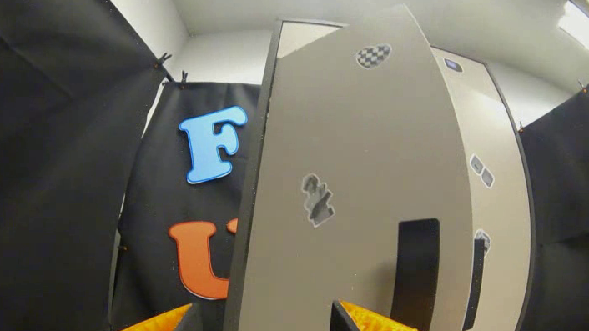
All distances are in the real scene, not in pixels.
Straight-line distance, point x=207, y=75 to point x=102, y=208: 131.6 cm.
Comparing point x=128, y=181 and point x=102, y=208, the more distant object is point x=128, y=181.
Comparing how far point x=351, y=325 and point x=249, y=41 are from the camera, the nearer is point x=351, y=325.
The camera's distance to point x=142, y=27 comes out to 122.7 cm.
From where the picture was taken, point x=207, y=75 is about 164.1 cm away.
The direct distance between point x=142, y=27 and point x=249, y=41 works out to 82.0 cm.
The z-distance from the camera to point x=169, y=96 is 99.9 cm.
